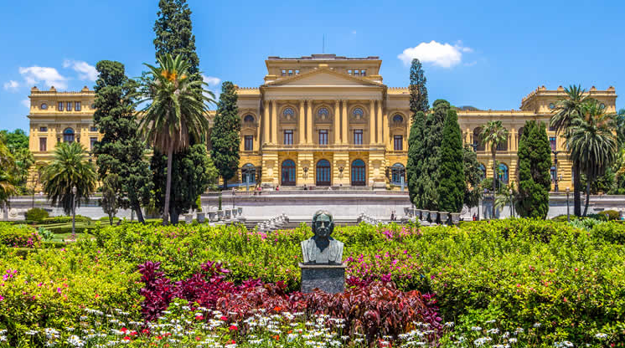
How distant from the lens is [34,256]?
939cm

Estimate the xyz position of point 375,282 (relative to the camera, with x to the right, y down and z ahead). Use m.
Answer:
(1.11, 1.90, 8.70)

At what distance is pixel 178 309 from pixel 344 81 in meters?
57.1

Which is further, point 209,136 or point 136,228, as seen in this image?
point 209,136

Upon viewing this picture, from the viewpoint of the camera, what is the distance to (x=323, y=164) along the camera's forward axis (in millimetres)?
63782

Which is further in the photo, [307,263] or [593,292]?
[307,263]

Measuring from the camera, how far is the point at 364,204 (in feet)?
140

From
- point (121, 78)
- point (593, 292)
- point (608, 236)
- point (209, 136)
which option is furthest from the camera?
point (209, 136)

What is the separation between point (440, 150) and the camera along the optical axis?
36.8 metres

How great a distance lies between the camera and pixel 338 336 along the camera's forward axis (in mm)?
6962

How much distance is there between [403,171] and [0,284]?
2470 inches

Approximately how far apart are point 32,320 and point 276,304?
10.8 feet

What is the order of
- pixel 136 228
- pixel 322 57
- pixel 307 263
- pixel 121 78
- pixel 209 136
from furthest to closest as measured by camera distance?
1. pixel 322 57
2. pixel 209 136
3. pixel 121 78
4. pixel 136 228
5. pixel 307 263

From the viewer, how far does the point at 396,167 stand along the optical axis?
221 ft

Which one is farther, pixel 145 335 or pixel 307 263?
pixel 307 263

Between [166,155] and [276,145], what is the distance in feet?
104

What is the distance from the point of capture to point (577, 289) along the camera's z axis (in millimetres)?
6271

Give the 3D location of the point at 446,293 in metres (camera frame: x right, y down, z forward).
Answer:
(2.09, 1.85, 7.70)

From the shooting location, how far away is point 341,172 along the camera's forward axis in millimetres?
62759

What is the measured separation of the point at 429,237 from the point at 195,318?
740cm

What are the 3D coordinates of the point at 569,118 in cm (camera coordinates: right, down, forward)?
(2092, -453, 4044)

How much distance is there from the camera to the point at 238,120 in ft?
190

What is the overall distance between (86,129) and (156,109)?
4773 centimetres
